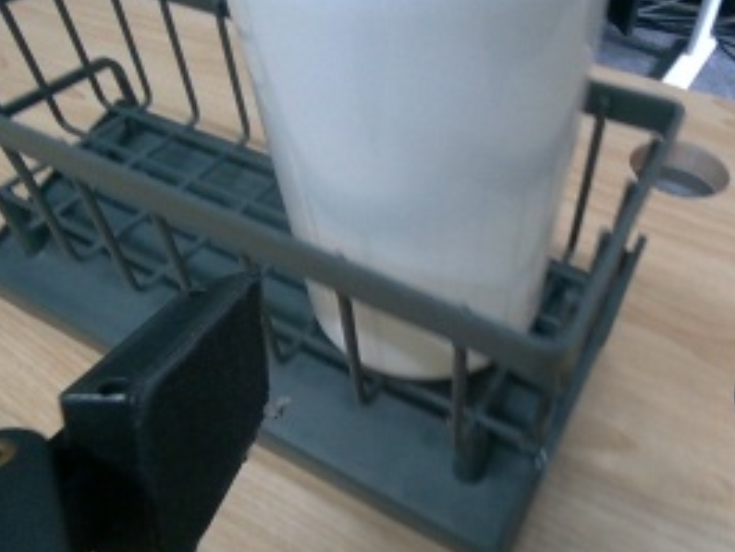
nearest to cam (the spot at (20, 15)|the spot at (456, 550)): spot at (456, 550)
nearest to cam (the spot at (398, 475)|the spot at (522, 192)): spot at (522, 192)
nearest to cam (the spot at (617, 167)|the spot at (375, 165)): spot at (375, 165)
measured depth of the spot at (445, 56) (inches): 3.5
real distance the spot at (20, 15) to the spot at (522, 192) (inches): 18.4
